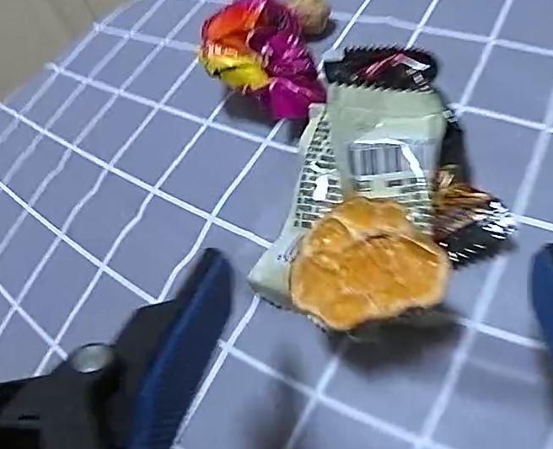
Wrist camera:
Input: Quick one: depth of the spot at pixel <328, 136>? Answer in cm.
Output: Roughly 16.0 centimetres
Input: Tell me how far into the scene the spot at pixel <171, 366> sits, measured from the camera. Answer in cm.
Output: Roughly 9.0 centimetres
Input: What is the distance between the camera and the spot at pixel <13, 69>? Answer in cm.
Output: Roughly 101.8 centimetres
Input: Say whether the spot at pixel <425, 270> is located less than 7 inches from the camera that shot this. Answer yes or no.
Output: Yes
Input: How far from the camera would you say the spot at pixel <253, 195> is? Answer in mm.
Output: Roughly 194 millimetres
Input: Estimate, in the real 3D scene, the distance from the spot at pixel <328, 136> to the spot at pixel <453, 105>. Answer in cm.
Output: Roughly 5.7 centimetres
